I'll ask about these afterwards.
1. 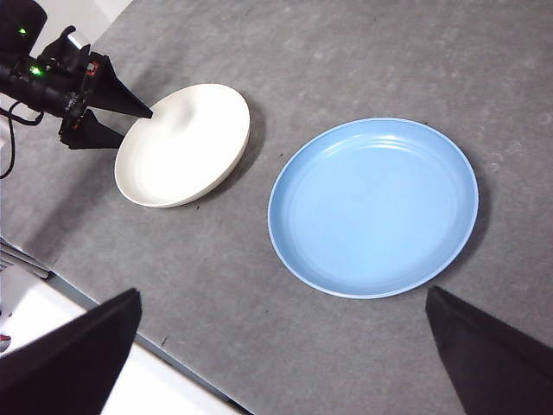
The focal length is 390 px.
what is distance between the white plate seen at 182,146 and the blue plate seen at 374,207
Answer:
29 centimeters
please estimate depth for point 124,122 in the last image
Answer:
62 centimeters
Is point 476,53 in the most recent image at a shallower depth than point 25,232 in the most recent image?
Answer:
yes
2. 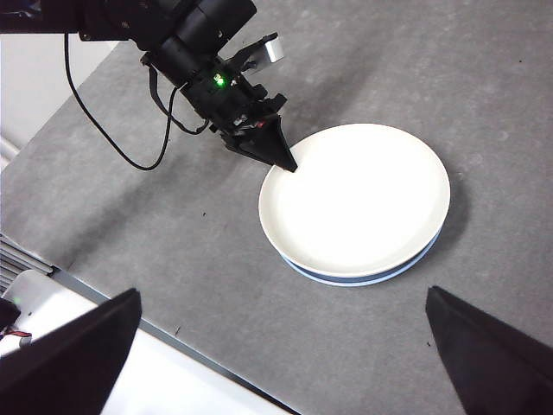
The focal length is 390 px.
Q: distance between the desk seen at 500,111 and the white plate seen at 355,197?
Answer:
21 centimeters
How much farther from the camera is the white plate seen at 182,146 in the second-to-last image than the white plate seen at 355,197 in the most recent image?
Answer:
9 centimeters
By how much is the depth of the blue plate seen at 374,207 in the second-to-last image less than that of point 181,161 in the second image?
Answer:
22 centimeters
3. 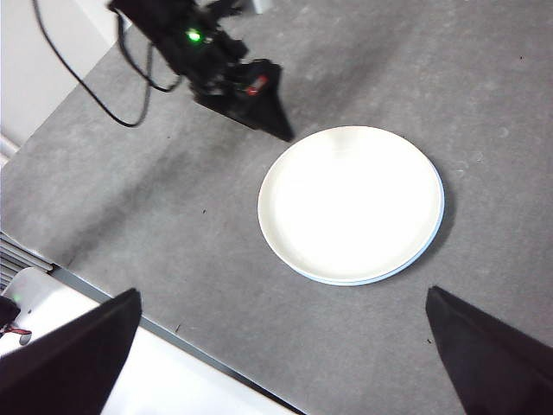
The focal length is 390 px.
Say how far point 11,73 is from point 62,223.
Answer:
85 centimeters
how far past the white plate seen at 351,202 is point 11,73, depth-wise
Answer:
71 centimeters
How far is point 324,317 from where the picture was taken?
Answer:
41 centimeters
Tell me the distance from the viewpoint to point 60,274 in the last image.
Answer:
56 centimeters
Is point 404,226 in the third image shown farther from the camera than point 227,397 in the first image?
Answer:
yes
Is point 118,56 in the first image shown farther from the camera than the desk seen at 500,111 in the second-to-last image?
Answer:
yes
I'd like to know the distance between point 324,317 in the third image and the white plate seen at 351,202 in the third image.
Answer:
14 centimeters
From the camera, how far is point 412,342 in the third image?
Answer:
37 centimeters
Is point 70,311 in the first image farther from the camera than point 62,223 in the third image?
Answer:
no
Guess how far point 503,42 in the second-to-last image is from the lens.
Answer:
53 centimeters
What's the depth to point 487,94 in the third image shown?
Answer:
49 centimeters
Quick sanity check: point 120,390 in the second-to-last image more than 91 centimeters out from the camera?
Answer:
no
